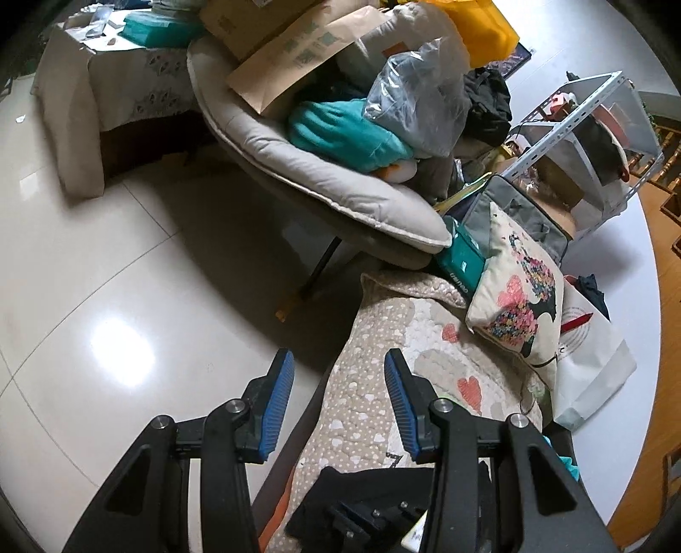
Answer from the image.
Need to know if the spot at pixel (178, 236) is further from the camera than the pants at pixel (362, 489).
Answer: yes
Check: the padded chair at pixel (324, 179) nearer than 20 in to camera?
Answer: yes
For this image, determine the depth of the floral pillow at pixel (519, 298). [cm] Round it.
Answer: 45
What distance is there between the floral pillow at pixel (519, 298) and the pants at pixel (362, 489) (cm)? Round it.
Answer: 46
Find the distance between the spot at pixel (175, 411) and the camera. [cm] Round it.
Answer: 42
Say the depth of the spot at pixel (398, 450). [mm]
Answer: 283
